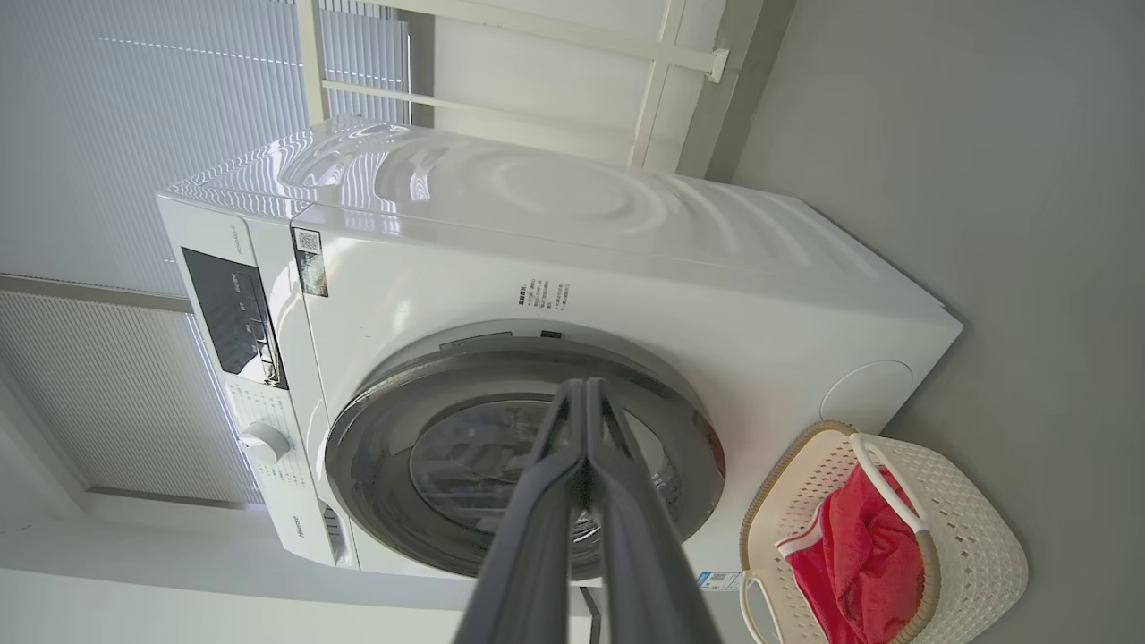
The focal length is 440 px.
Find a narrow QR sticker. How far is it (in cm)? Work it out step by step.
Position in the image: (309, 259)
Endpoints: (304, 229), (314, 295)
Apparent span = √((314 − 304)² + (295 − 229)²) = 67 px
Real span ≈ 6.4 cm
Distance from the camera = focal length × real span ÷ apparent span = 440 × 6.4 ÷ 67 = 42.0 cm
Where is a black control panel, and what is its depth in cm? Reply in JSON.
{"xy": [233, 309], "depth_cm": 44.7}
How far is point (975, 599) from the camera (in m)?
0.326
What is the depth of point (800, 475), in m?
0.543
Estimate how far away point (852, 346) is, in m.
0.455
